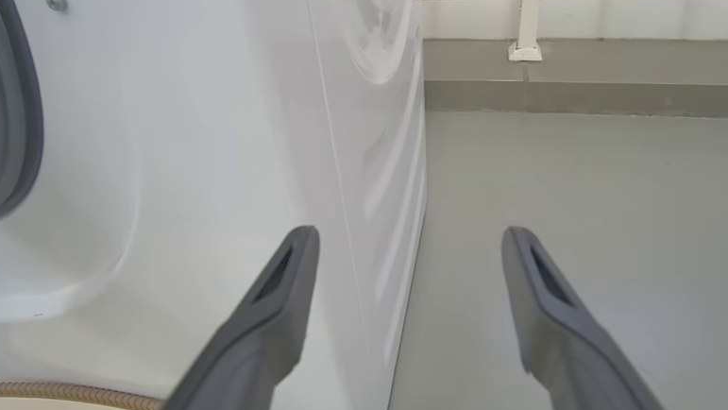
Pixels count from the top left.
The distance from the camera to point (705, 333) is 53.9 centimeters.
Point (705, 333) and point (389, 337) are 39.9 centimeters apart.
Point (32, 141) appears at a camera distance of 26.9 centimeters.
